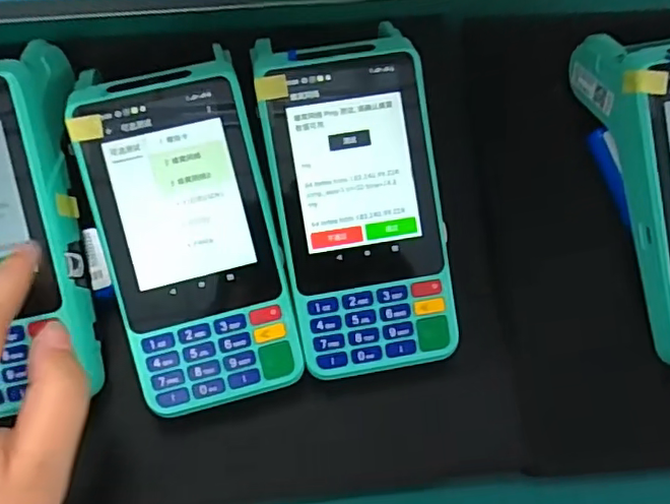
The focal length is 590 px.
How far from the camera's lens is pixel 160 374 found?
25.6cm

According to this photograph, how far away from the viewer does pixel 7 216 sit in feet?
0.817

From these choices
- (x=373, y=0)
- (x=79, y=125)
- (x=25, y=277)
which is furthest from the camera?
(x=373, y=0)

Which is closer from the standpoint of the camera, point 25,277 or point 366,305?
point 25,277

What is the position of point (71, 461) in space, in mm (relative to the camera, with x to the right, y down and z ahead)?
(-93, 74, 207)

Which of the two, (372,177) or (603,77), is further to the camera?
(603,77)

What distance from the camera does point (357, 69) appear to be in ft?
0.858

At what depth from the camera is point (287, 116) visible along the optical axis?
0.850 feet

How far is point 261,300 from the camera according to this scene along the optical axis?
0.857 feet

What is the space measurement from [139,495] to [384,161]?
0.191 meters

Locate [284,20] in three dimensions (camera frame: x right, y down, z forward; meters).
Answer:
(-0.029, -0.134, 0.340)

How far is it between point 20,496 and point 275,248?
0.132m

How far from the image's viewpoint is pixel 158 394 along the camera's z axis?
25.6 centimetres

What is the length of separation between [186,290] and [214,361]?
3.4 centimetres

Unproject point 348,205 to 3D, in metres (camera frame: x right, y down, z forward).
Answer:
(0.006, -0.021, 0.264)

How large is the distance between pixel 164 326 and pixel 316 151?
10.2 centimetres

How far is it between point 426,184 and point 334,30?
130 millimetres

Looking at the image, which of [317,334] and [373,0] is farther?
[373,0]

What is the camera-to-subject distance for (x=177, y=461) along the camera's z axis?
275 millimetres

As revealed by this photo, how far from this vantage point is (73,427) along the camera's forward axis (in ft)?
0.674

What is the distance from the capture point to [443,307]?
0.879ft

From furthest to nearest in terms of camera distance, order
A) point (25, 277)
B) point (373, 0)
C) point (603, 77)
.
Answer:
point (373, 0)
point (603, 77)
point (25, 277)

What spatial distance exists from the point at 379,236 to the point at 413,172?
0.108 ft
